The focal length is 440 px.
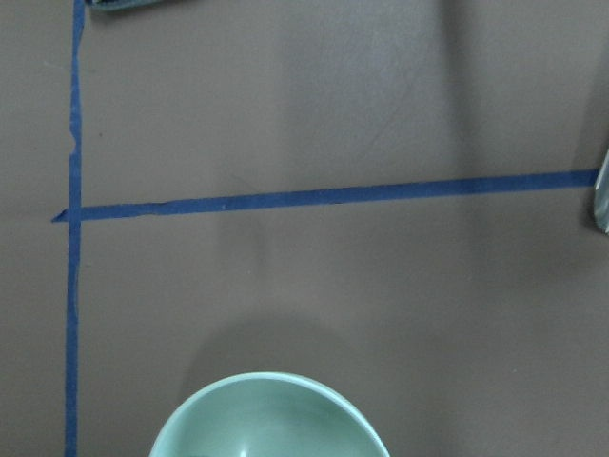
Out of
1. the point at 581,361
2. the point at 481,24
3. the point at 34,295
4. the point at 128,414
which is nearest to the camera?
the point at 581,361

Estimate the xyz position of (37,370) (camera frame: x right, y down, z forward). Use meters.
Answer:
(-0.192, 0.103, 0.314)

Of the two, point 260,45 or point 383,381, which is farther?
point 260,45

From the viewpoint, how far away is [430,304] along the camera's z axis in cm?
26.9

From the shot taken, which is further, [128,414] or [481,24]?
[128,414]

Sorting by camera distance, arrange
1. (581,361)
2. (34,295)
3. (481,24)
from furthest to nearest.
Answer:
(34,295) → (481,24) → (581,361)

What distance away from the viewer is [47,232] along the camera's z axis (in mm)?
322

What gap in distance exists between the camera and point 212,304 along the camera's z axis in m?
0.294

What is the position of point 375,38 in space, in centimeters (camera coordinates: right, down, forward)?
(4.6, -12.4, 29.0)

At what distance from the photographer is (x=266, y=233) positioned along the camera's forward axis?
29.2 centimetres

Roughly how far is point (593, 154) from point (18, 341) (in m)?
0.403

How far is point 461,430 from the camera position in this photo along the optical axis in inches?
10.21

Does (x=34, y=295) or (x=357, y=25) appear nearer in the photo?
(x=357, y=25)

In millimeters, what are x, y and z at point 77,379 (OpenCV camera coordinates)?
(-160, 107, 308)

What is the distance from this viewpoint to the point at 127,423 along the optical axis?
298 millimetres

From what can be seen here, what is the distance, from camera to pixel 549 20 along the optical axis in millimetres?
270

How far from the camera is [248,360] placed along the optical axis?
0.940 ft

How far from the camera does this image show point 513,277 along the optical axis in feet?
0.858

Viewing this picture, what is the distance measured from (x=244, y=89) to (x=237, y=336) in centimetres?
16.8

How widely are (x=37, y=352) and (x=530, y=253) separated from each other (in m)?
0.339

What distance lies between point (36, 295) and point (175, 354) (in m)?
0.116

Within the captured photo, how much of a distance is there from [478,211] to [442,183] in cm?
2.8

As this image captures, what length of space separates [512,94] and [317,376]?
21.3 centimetres
